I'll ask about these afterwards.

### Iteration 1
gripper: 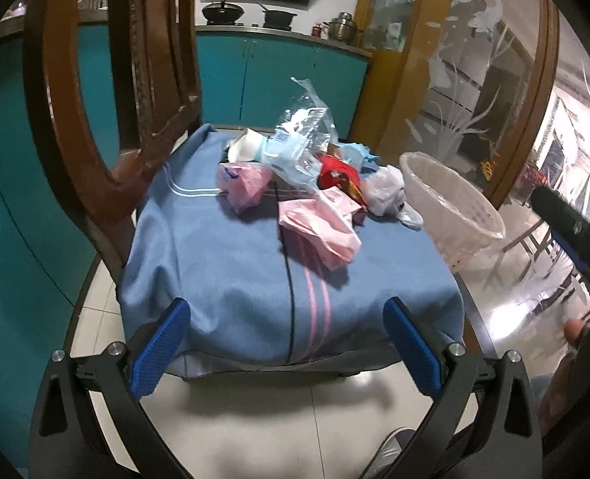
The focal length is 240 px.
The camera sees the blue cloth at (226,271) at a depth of 22.7 centimeters.

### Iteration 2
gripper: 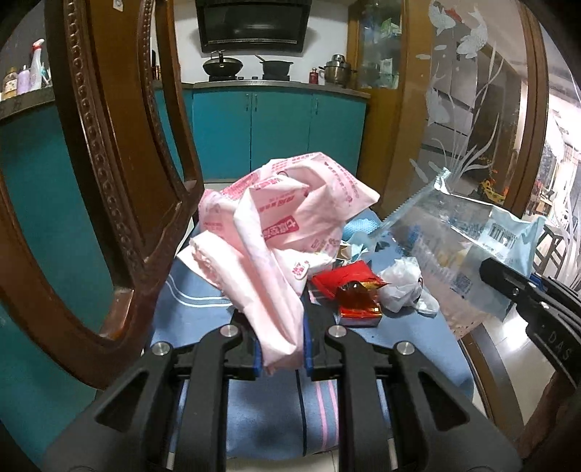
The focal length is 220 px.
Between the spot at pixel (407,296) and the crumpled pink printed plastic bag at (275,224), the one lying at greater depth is the spot at pixel (407,296).
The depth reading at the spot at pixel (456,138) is 65.5 centimeters.

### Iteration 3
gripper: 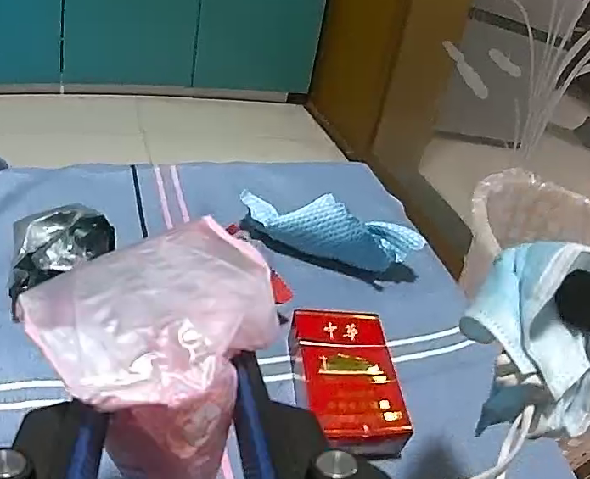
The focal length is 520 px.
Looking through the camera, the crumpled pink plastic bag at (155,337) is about 10.0 centimeters away.
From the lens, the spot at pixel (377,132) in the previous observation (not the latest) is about 134.7 centimeters away.
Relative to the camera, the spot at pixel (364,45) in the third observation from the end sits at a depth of 142.4 centimeters.
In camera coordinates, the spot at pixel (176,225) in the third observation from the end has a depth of 25.9 centimeters.
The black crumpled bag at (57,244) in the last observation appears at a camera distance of 29.2 centimeters.
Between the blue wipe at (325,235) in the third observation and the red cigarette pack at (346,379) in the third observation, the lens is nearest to the red cigarette pack.
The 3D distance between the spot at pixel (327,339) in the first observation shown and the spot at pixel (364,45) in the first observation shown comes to 216.8 centimeters.
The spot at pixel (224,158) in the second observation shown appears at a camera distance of 155.5 centimeters.
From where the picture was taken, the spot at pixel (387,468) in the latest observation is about 26.3 centimeters away.
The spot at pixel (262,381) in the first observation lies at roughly 51.3 centimeters from the camera.
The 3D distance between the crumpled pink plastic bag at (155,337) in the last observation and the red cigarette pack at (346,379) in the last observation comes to 19.7 centimeters.
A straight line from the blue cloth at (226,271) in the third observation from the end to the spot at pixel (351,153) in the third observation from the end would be 28.8 centimeters long.
